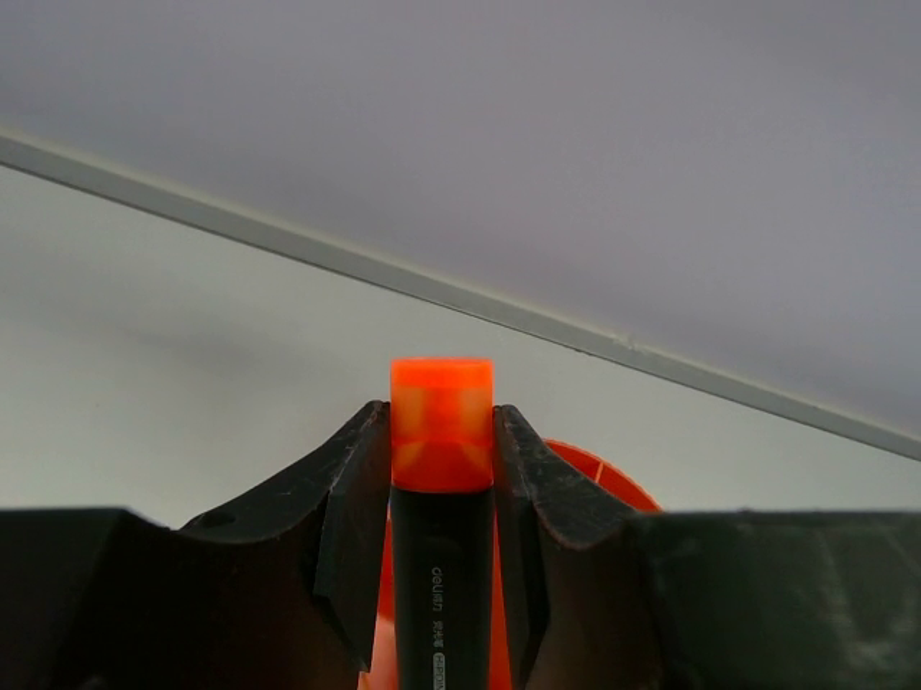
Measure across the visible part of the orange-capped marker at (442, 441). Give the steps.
Real span ≈ 3.3 cm
Endpoints: (442, 358), (442, 492)
Apparent span = 492 - 358 = 134 px
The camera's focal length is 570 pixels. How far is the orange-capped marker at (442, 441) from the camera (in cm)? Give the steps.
Depth = focal length × real span / apparent span = 570 × 3.3 / 134 = 14.0 cm
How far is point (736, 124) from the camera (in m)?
0.32
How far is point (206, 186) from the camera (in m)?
0.40
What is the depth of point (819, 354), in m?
0.46
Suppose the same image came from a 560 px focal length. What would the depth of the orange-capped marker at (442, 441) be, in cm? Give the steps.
Depth = focal length × real span / apparent span = 560 × 3.3 / 134 = 13.8 cm
